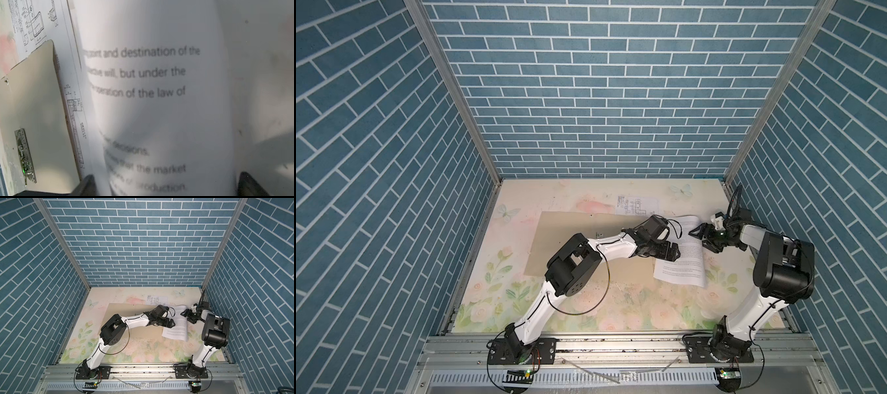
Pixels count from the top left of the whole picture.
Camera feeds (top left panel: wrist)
**Is the beige folder at pixel (28,102) or the small metal clip at pixel (25,154) nearer my end effector?
(1) the beige folder
(2) the small metal clip**
(1)

**How should the jaws travel relative to themselves to get to the drawing file at pixel (30,8)?
(1) right: 179 millimetres, down: 45 millimetres and forward: 213 millimetres
(2) left: 179 millimetres, up: 45 millimetres and forward: 213 millimetres
(3) left: 179 millimetres, down: 45 millimetres and forward: 213 millimetres
(4) right: 179 millimetres, up: 45 millimetres and forward: 213 millimetres**
(2)

